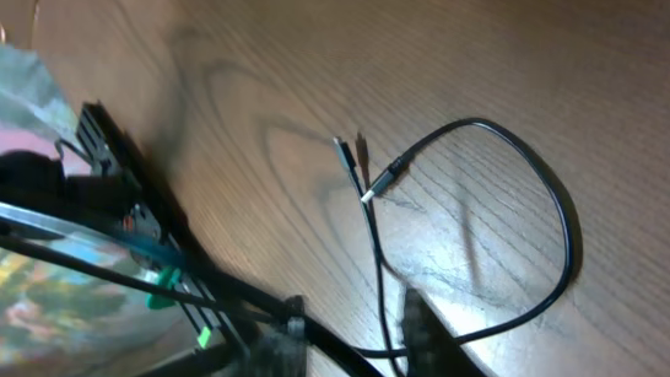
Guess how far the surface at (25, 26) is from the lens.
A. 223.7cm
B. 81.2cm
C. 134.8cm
B. 81.2cm
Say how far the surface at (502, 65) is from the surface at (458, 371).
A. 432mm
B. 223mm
B. 223mm
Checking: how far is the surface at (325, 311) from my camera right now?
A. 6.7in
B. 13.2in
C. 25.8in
B. 13.2in
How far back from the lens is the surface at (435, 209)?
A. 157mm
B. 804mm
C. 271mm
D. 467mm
C. 271mm
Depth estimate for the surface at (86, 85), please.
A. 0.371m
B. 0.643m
B. 0.643m
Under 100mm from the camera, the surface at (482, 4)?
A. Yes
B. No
B. No
